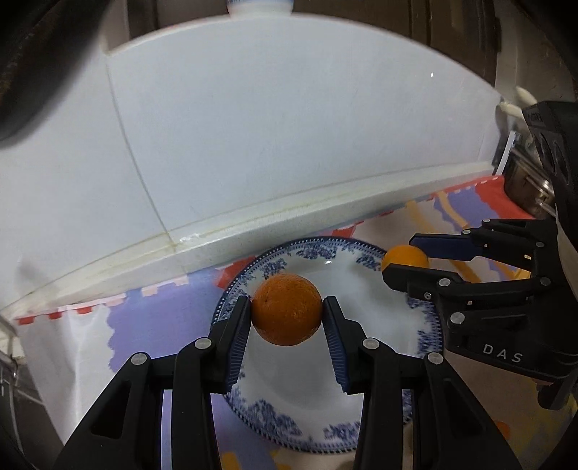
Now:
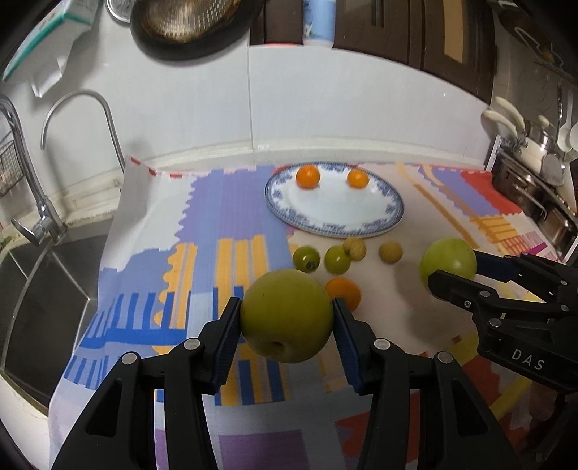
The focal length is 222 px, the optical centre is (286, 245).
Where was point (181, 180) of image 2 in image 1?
[94, 315]
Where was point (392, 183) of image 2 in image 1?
hidden
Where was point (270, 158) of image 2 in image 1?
[205, 256]
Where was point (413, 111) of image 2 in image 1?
[429, 118]
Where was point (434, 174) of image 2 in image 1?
[450, 202]
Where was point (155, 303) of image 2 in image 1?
out of view
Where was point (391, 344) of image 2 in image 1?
on the gripper
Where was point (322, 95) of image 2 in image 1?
[278, 118]
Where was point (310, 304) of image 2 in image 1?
moved
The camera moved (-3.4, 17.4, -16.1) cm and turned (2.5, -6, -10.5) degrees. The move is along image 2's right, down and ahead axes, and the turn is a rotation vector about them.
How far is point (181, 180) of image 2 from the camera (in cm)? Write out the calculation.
Match in image 1: (94, 315)
Lens distortion: too large to triangulate
Depth by eye: about 37.2 cm
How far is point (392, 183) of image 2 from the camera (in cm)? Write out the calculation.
Match in image 1: hidden, so can't triangulate
Depth by eye: about 38.4 cm
